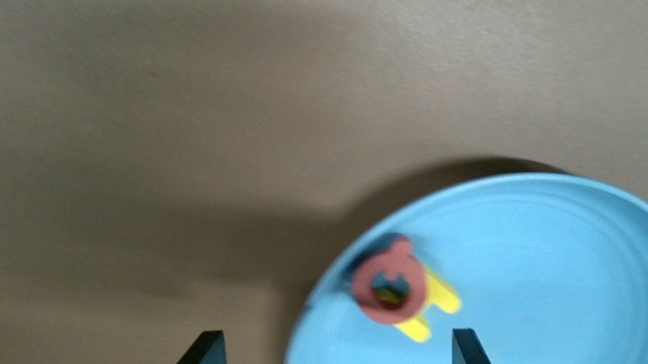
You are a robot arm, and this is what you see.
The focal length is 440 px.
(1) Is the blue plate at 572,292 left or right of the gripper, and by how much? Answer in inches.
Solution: My estimate is 4 inches right.
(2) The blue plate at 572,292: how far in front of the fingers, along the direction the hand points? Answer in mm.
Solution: Approx. 49 millimeters.
